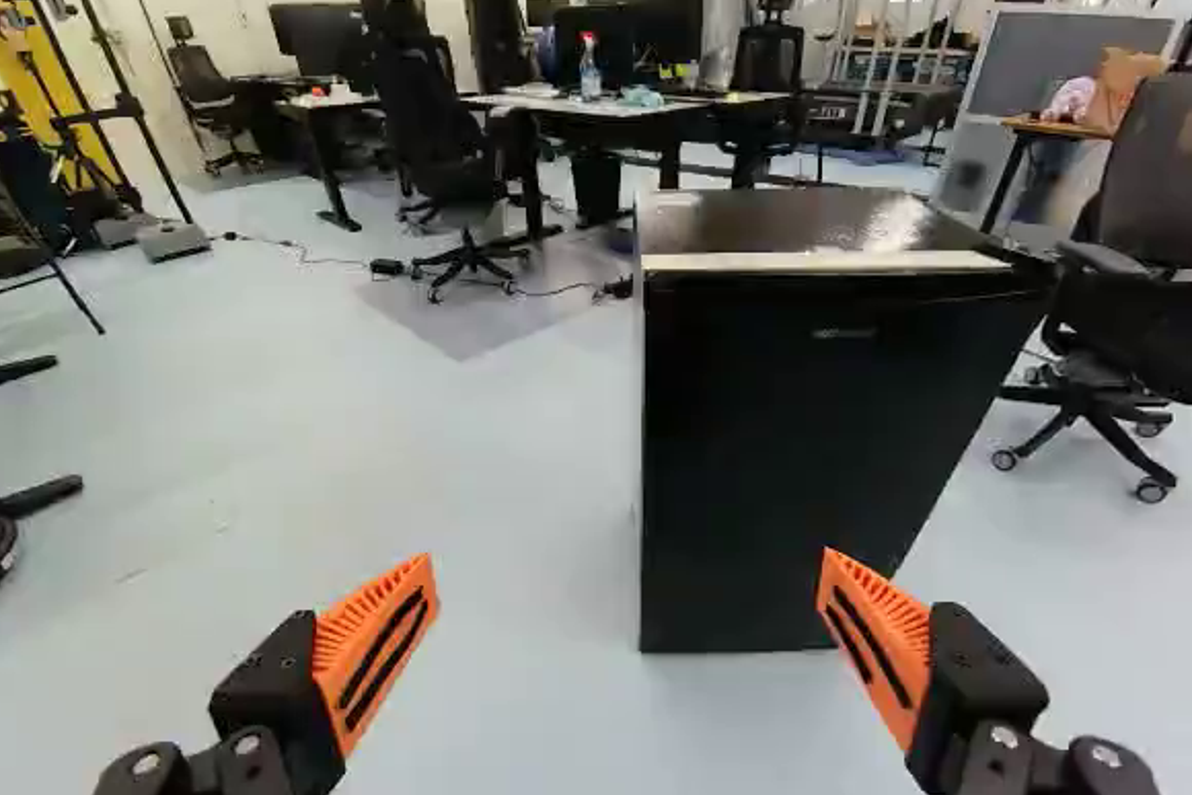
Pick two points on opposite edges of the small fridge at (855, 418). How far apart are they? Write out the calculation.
Physical size ≈ 45.9 cm
Edge pixels: (643, 420), (984, 418)
Size in pixels = √((984 − 643)² + (420 − 418)²) = 341 px
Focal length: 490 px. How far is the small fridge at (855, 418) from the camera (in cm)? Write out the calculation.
Depth = focal length × physical size ÷ size in pixels = 490 × 45.9 ÷ 341 = 66.0 cm
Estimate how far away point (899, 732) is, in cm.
13.0
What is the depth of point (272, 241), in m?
3.244
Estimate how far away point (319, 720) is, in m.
0.114
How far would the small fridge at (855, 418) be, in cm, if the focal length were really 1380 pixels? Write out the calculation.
Depth = focal length × physical size ÷ size in pixels = 1380 × 45.9 ÷ 341 = 185.8 cm
